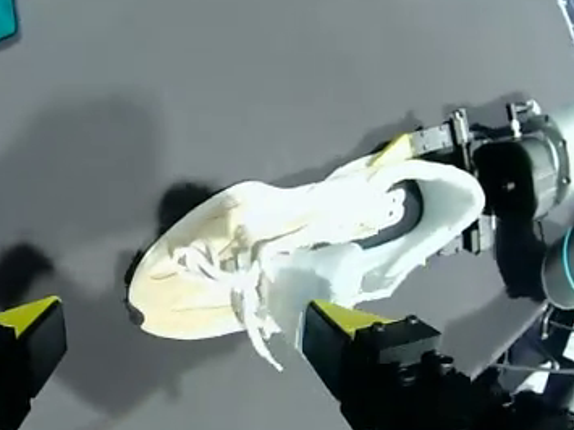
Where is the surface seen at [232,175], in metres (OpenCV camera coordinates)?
(-0.048, -0.035, 0.296)

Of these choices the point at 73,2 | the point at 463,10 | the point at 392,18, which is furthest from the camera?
the point at 463,10

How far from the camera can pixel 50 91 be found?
0.777ft

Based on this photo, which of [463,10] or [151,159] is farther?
[463,10]

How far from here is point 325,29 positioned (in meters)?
0.31

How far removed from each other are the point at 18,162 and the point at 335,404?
1.393ft

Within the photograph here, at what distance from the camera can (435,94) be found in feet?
1.19

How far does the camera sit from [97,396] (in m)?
0.28

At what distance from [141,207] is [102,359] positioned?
6.17 inches

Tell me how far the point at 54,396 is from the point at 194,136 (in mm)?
308

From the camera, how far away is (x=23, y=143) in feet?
0.77

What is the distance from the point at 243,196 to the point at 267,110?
84 millimetres

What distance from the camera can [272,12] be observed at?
0.29 metres

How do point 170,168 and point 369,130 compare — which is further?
point 369,130

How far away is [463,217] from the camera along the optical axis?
0.820ft

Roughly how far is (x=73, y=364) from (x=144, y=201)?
0.599 ft

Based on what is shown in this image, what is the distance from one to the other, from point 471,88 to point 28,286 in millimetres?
553

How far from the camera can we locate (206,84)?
0.28 m

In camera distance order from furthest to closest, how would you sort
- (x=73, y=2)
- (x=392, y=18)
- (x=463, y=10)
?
(x=463, y=10) → (x=392, y=18) → (x=73, y=2)

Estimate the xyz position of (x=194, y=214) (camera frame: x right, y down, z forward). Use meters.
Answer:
(-0.076, 0.000, 0.277)

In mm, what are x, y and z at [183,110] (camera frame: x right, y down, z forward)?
(-88, -91, 277)

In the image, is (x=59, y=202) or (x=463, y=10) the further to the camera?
(x=463, y=10)

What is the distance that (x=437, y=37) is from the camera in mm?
360
